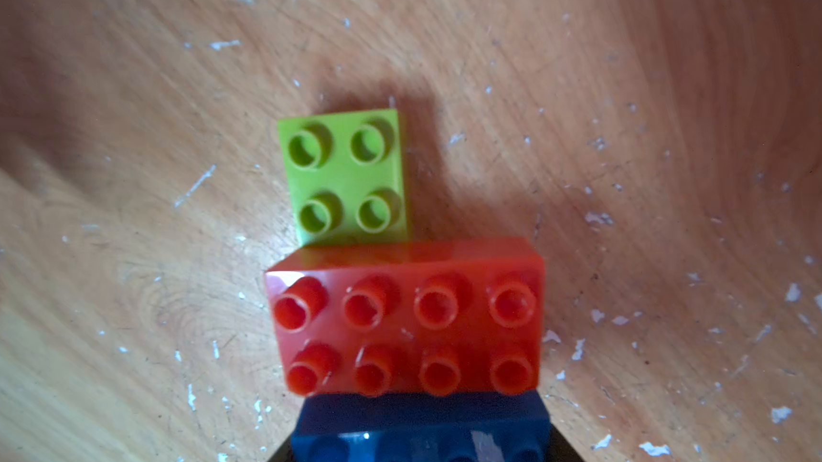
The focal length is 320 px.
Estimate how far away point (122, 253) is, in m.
0.118
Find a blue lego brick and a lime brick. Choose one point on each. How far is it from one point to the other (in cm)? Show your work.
Blue lego brick: pixel (402, 459), depth: about 7.5 cm
Lime brick: pixel (342, 151), depth: about 8.3 cm
Difference in the image plane: about 7.1 cm
Depth difference = 8.3 - 7.5 = 0.8 cm
Straight-line distance = sqrt(difference in the image plane^2 + depth difference^2) = sqrt(7.1^2 + 0.8^2) = 7.1 cm
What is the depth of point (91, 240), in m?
0.118
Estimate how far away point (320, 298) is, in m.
0.074
